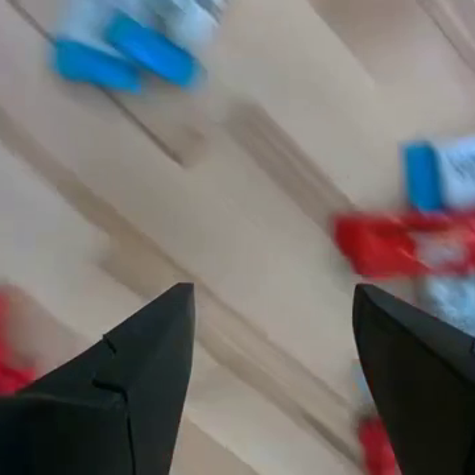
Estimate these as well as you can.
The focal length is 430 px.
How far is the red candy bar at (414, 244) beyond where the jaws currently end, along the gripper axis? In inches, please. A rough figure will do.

about 3 in

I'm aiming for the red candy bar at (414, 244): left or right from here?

right

